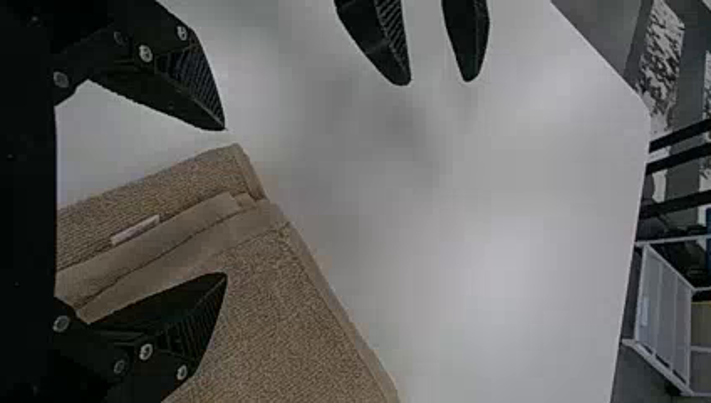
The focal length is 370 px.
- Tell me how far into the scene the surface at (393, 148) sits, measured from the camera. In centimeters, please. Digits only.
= 33.1
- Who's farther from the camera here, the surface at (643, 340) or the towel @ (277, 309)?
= surface at (643, 340)
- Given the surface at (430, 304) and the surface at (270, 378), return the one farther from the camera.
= surface at (430, 304)
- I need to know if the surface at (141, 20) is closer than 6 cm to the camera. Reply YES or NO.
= NO
